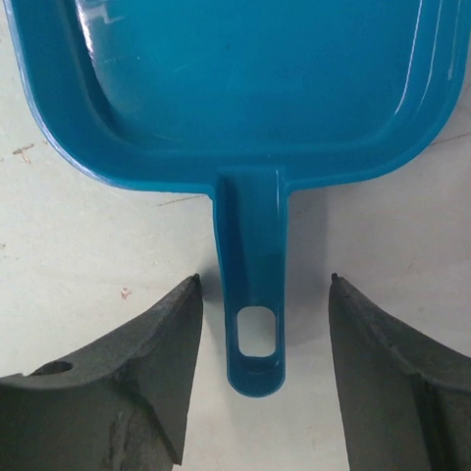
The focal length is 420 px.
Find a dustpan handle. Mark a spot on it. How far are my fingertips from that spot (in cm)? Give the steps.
Where the fingertips would meet: at (264, 283), depth ≈ 14.9 cm
Dustpan handle: at (249, 198), depth ≈ 12.4 cm
Forward = object depth − fingertip depth = 12.4 − 14.9 = -2.5 cm
Right of the fingertips ≈ -0.4 cm
Down from the fingertips ≈ -2.8 cm
Distance = √(forward² + right² + down²) = √((-2.5)² + (-0.4)² + (-2.8)²) = 3.8 cm
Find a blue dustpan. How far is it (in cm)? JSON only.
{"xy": [238, 100], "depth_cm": 13.0}
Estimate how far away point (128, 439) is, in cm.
6.8
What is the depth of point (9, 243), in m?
0.147
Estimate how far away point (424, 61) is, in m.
0.124
